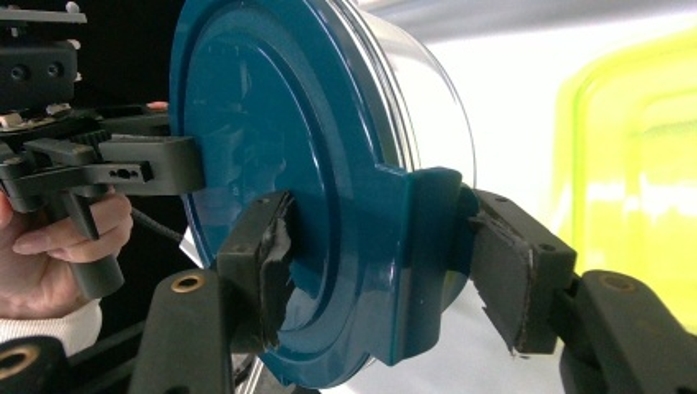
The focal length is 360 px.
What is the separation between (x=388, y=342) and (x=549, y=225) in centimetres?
13.0

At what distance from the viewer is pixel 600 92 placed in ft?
0.579

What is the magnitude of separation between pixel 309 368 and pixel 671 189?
161 mm

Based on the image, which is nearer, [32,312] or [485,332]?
[485,332]

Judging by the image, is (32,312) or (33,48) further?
(32,312)

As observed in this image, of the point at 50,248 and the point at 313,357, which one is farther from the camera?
the point at 50,248

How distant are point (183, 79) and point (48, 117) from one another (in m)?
0.089

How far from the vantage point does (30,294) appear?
0.231 m

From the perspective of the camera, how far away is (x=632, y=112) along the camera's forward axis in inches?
6.46

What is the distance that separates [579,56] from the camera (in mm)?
189

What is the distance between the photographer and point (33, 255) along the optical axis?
217 mm

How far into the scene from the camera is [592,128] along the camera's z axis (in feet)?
0.570

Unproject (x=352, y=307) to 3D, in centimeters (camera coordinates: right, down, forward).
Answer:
(0.1, 2.8, 9.0)

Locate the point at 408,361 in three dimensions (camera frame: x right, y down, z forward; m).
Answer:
(0.034, 0.094, 0.202)

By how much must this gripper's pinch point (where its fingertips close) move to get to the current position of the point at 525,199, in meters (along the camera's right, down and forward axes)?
(0.084, -0.005, 0.073)

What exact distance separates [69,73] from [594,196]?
28.8 centimetres

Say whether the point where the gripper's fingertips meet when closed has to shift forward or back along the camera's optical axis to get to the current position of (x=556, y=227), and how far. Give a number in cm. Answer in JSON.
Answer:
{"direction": "forward", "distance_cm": 6.0}

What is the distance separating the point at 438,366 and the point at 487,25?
214 mm

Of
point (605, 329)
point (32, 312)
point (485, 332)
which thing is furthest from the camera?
point (32, 312)

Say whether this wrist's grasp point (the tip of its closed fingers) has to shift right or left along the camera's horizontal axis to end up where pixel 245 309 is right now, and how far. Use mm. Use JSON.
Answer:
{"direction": "left", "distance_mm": 29}

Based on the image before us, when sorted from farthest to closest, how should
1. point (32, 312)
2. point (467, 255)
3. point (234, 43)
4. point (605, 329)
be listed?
point (32, 312) → point (234, 43) → point (467, 255) → point (605, 329)

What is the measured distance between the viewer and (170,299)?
2.44 inches

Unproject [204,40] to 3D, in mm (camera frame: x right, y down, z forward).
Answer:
(-57, -62, 142)

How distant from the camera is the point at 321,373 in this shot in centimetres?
11.7

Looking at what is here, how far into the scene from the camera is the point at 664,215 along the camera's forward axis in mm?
145

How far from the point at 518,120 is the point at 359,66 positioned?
6.15 inches

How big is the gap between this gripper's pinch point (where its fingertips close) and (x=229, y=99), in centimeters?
7.0
